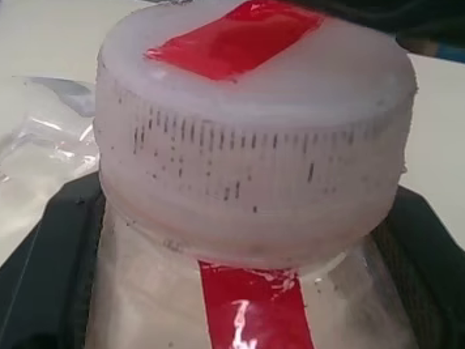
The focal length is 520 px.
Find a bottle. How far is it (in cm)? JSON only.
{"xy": [252, 230], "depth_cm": 6.0}
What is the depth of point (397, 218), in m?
0.072
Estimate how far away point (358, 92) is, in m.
0.058
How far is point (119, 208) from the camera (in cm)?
6.9
